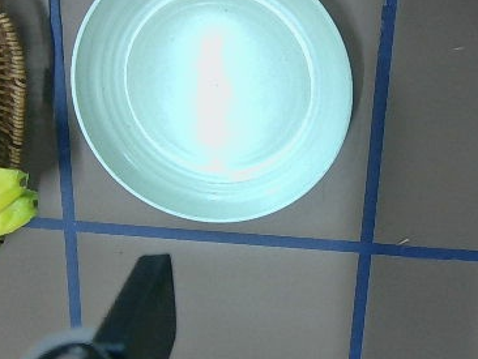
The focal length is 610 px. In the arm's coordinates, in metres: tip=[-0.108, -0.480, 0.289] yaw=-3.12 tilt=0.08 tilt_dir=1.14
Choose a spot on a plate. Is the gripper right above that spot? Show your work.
Plate: at (210, 73)
Where the gripper would land: (351, 64)
Error right in the image ≈ -0.100 m
Error up in the image ≈ -0.010 m
Image right, in the arm's axes = (cos(yaw), sin(yaw)) = (cos(-3.12), sin(-3.12)) = (-1.000, -0.022)
Image up, in the arm's axes = (-sin(yaw), cos(yaw)) = (0.022, -1.000)
Move = error right · image right + error up · image up = -0.100 · (-1.000, -0.022) + (-0.010) · (0.022, -1.000) = (0.100, 0.012) m
Goal = tip + move = (-0.108, -0.480) + (0.100, 0.012) = (-0.008, -0.468) m
Distance to move = √(0.100² + 0.012²) = 0.101 m
Lined up (within 0.02 m)? 0.101 ≥ 0.02, so no
